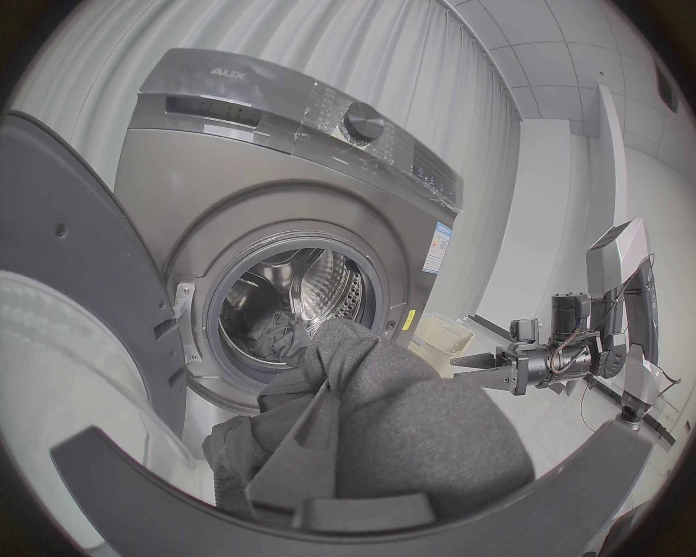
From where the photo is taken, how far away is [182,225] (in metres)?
0.171

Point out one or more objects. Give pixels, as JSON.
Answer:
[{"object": "cloth", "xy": [407, 428]}, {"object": "open door", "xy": [66, 240]}]

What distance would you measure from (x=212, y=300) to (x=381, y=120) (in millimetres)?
346

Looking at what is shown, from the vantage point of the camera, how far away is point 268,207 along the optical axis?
0.719ft

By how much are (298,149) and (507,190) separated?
253.2 centimetres

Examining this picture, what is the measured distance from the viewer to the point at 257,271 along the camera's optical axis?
50.7 centimetres

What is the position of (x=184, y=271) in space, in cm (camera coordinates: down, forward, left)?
(-0.8, 19.4, 20.6)

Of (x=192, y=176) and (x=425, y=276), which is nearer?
(x=192, y=176)

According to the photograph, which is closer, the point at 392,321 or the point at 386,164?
the point at 386,164

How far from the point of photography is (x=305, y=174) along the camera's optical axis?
216mm

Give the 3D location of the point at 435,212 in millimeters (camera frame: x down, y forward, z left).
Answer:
(-131, 345, -179)

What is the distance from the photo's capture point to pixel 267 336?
0.428 metres

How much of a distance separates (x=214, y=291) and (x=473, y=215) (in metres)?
1.797

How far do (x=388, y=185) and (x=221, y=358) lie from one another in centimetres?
38.1

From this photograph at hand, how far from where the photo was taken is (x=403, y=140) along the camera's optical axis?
0.261 metres

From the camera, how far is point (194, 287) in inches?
8.08

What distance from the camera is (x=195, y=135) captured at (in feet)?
0.461

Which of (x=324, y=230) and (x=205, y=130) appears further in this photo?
(x=324, y=230)
